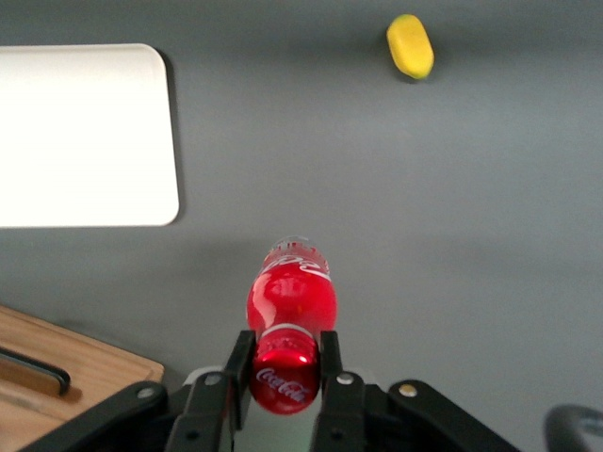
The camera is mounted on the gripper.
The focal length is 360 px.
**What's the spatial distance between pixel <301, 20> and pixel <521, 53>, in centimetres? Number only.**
31.1

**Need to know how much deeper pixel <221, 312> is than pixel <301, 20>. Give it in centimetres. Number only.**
9.4

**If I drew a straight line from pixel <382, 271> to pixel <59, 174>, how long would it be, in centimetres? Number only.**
52.5

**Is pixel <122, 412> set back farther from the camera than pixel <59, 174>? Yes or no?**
no

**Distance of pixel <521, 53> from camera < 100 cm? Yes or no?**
yes

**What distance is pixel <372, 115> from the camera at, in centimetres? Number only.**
52.7

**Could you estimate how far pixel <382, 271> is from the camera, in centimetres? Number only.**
57.8

